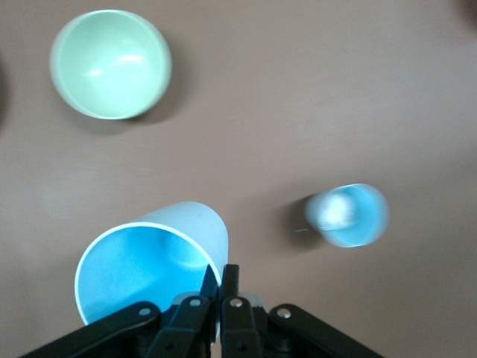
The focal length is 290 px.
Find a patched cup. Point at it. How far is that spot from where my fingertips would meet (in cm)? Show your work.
Where the fingertips would meet: pixel (222, 291), depth ≈ 16.4 cm
Patched cup: pixel (347, 215), depth ≈ 41.2 cm
Ahead = object depth − fingertip depth = 41.2 − 16.4 = 24.8 cm
Right of the fingertips ≈ 16.3 cm
Down from the fingertips ≈ -1.4 cm
Distance = √(ahead² + right² + down²) = √(24.8² + 16.3² + (-1.4)²) = 29.7 cm
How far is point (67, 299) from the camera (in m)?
0.398
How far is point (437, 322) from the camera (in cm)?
45.7
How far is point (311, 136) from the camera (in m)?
0.435
